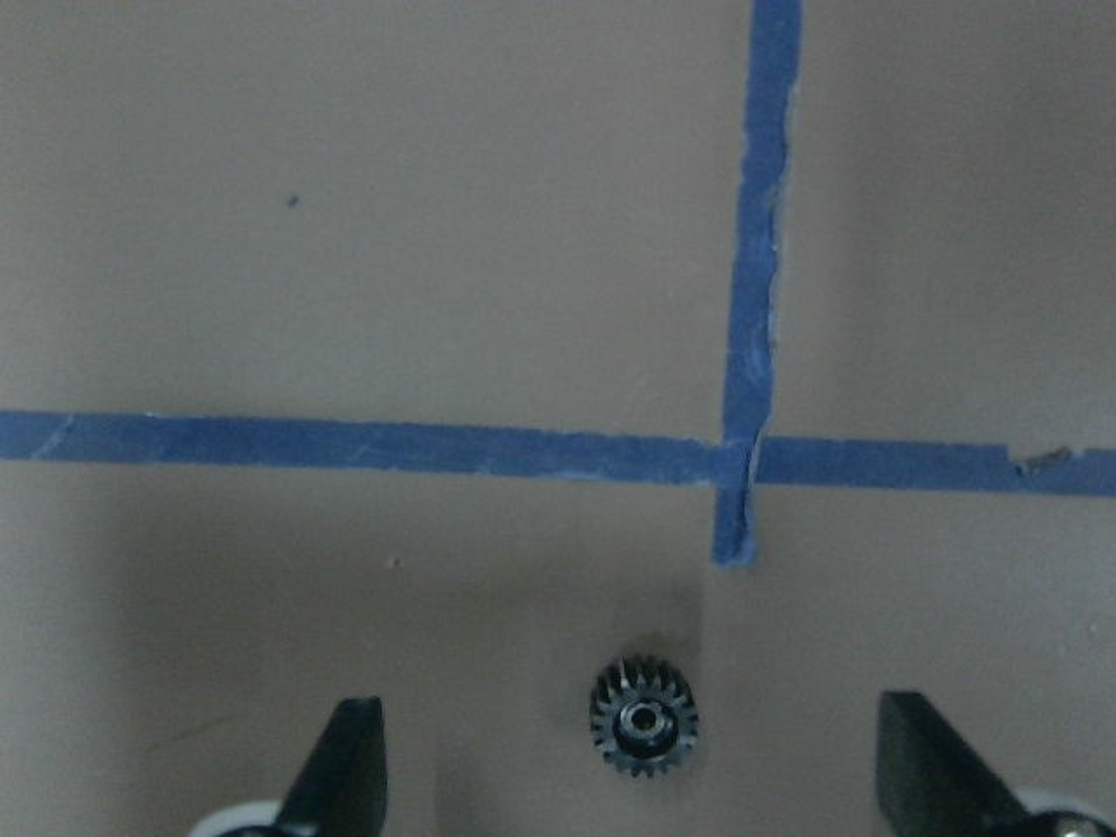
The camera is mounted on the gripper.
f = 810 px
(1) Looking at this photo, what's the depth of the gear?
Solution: 6.5 inches.
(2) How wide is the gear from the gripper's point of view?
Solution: 0.9 inches.
